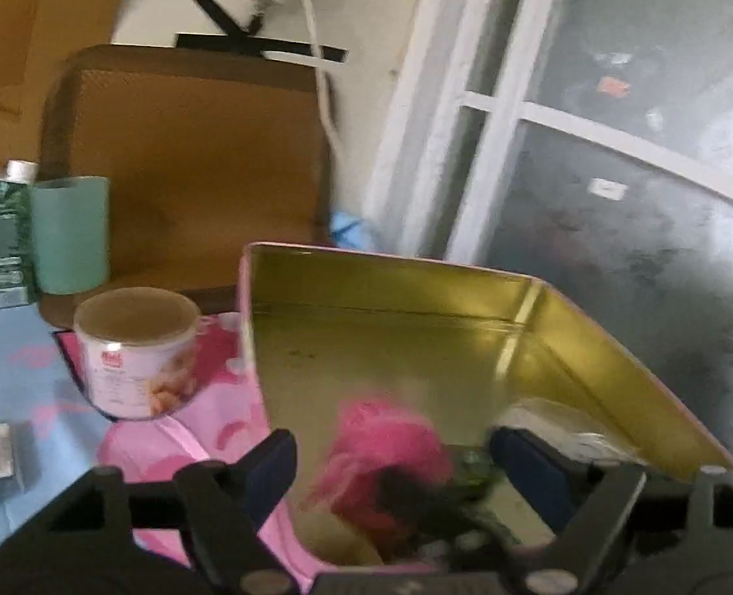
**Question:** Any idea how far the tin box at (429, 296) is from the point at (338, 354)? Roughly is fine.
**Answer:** 13 cm

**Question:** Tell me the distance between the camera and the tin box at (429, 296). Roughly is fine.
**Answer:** 47 cm

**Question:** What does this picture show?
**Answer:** A black two-fingered gripper reaches into an open gold-lined box holding a pink item and other objects, with a round canister, a green cup, a bottle and a brown chair back to the left and a white-framed door or window with glass panels behind.

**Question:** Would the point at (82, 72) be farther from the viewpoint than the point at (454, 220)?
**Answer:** No

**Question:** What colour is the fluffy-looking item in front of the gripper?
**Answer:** Bright pink

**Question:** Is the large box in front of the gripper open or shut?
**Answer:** Open

